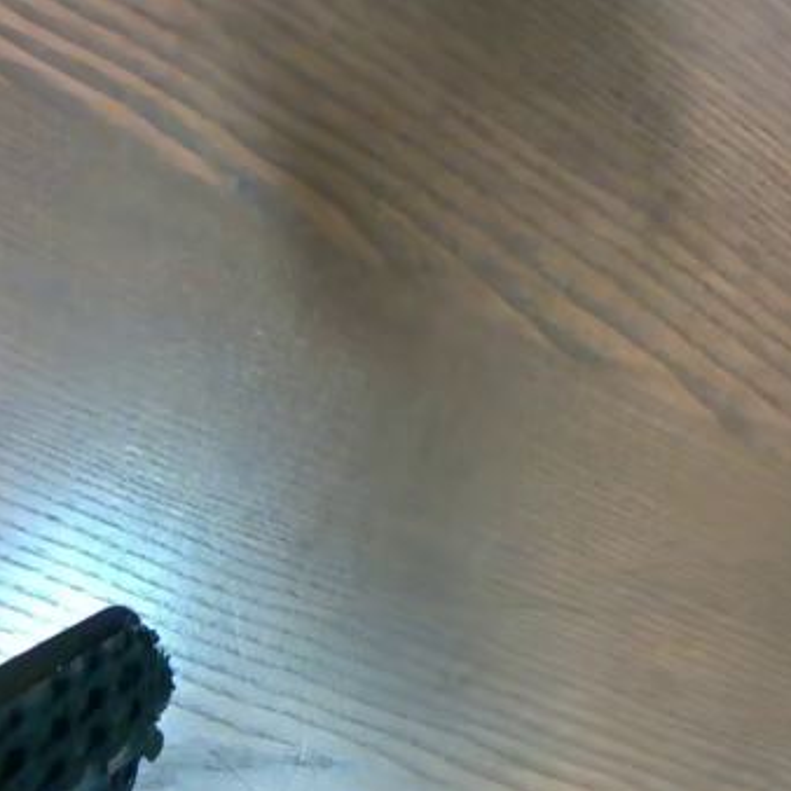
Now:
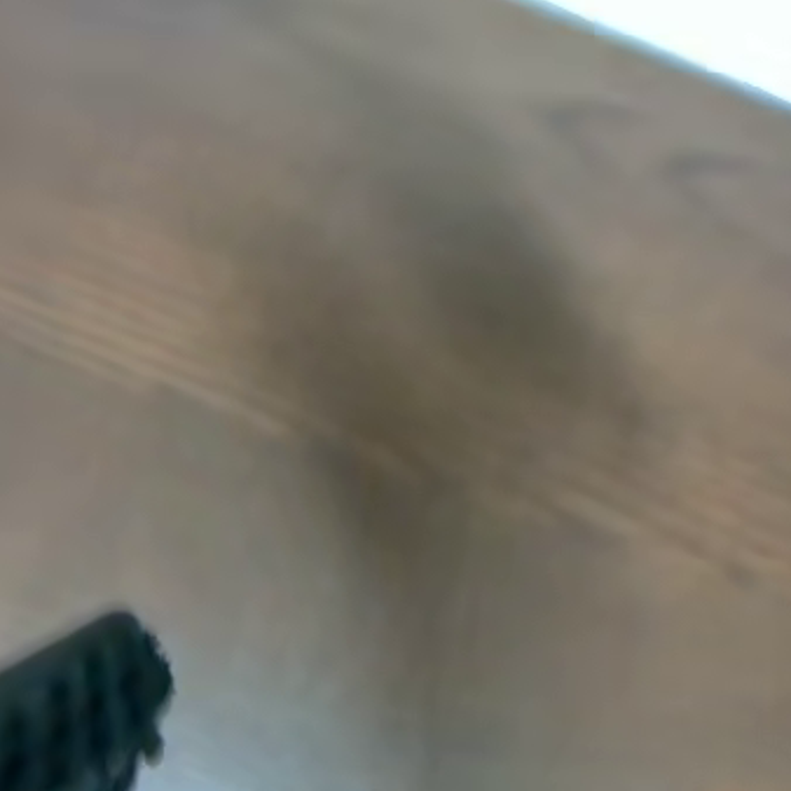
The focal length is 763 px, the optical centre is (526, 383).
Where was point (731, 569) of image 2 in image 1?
[732, 418]
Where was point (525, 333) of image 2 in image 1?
[548, 78]
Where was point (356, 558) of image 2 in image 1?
[291, 351]
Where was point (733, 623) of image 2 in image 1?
[719, 477]
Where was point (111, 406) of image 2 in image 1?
out of view
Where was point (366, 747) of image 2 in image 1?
[284, 568]
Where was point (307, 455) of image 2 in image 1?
[235, 206]
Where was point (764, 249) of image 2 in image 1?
out of view
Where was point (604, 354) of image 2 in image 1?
[645, 126]
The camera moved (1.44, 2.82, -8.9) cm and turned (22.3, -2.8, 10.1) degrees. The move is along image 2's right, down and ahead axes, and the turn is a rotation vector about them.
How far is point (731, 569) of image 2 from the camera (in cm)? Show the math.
Match in image 1: (732, 418)
Lens distortion: small
With the camera's turn undone = (732, 418) rotated by (-22.3, 2.8, -10.1) degrees = (825, 692)
Shift in y = 692 - 569 = 123 px
Pixels from centre = 692 - 383 = 309 px
Depth = (focal length * move down - pixels from centre * move ahead) / shift = (763 * 2.82 - 309 * (-8.9)) / 123 = (2151.66 - (-2750.1)) / 123 = 4901.76 / 123 = 39.9 cm
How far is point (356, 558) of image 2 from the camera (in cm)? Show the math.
Match in image 1: (291, 351)
Lens distortion: small
With the camera's turn undone = (291, 351) rotated by (-22.3, 2.8, -10.1) degrees = (341, 698)
Shift in y = 698 - 558 = 140 px
Pixels from centre = 698 - 383 = 315 px
Depth = (focal length * move down - pixels from centre * move ahead) / shift = (763 * 2.82 - 315 * (-8.9)) / 140 = (2151.66 - (-2803.5)) / 140 = 4955.16 / 140 = 35.4 cm
